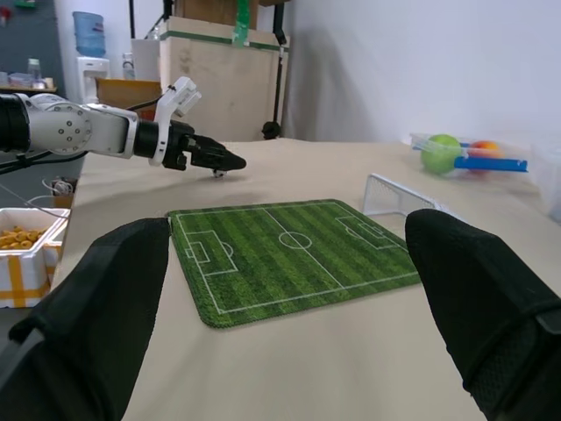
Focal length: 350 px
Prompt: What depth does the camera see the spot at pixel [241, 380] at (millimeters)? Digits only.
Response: 191

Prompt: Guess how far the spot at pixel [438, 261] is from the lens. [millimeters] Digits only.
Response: 83

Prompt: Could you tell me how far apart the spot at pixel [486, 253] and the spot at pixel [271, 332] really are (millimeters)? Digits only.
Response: 181

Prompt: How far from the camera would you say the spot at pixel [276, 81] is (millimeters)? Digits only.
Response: 1188

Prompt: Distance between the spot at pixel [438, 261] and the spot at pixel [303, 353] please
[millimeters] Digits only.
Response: 152

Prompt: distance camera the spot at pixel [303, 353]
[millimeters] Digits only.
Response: 212

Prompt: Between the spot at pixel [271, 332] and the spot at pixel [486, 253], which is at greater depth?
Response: spot at pixel [271, 332]

